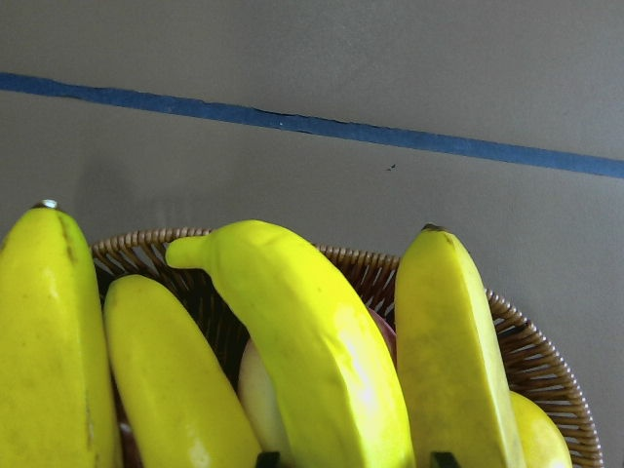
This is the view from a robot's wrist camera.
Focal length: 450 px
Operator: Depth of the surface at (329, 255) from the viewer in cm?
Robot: 21.0
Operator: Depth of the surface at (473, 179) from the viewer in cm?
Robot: 25.7
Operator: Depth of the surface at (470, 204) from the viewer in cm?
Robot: 25.7
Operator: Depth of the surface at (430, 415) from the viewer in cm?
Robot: 16.1
